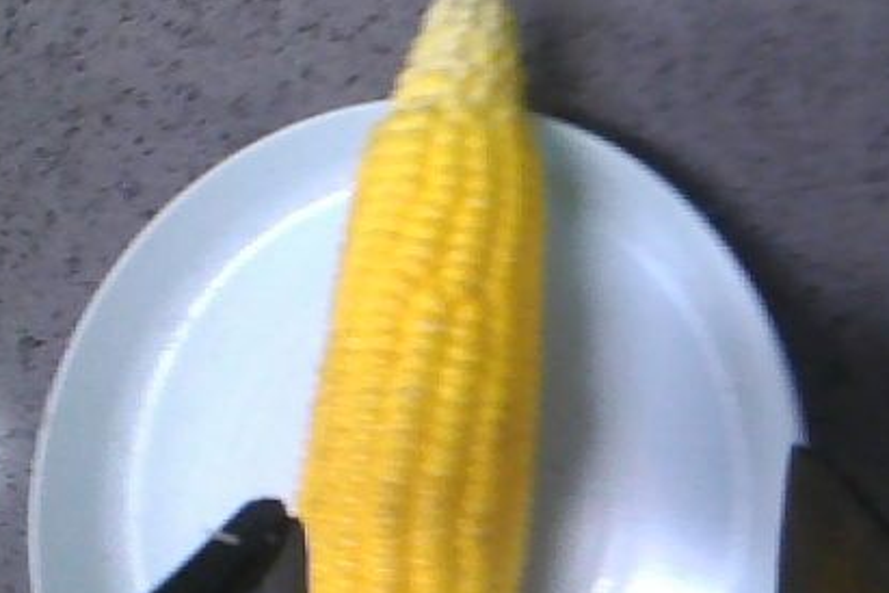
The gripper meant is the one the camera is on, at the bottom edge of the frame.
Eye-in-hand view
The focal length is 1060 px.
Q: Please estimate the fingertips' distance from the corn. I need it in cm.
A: approximately 8.5 cm
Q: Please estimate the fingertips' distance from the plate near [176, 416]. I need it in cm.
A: approximately 17.5 cm
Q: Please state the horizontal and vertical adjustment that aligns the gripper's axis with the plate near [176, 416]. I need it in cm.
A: left 9.2 cm, down 5.5 cm
